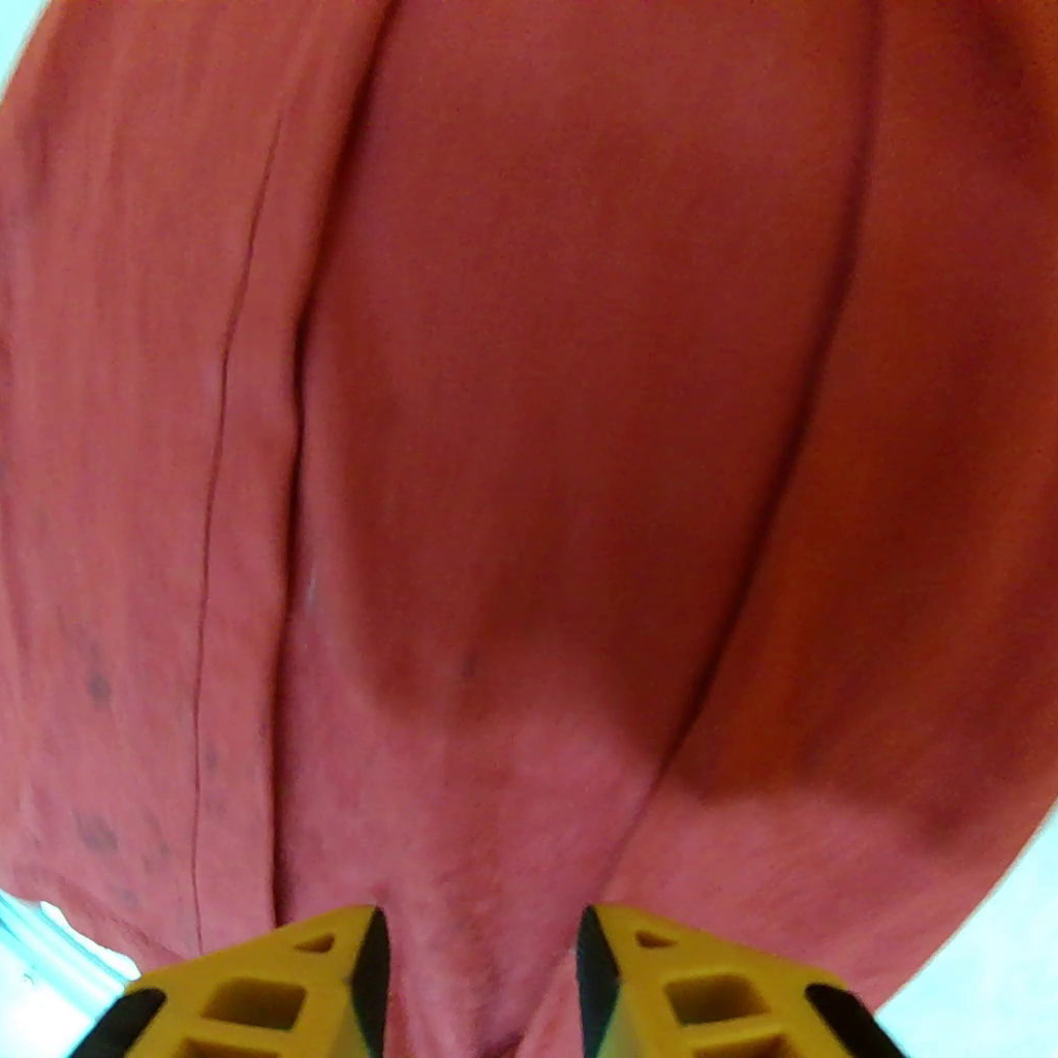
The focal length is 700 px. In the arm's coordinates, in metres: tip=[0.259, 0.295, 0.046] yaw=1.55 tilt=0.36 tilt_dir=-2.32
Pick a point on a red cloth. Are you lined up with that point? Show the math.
Red cloth: at (522, 411)
Where the gripper would land: (532, 773)
Error right in the image ~ -0.002 m
Error up in the image ~ 0.066 m
Image right, in the arm's axes = (cos(yaw), sin(yaw)) = (cos(1.55), sin(1.55)) = (0.021, 1.000)
Image up, in the arm's axes = (-sin(yaw), cos(yaw)) = (-1.000, 0.021)
Move = error right * image right + error up * image up = -0.002 * (0.021, 1.000) + 0.066 * (-1.000, 0.021) = (-0.066, -0.001) m
Goal = tip + move = (0.259, 0.295) + (-0.066, -0.001) = (0.193, 0.294) m
Distance to move = sqrt((-0.066)**2 + (-0.001)**2) = 0.066 m
Lined up (within 0.02 m)? 0.066 >= 0.02, so no
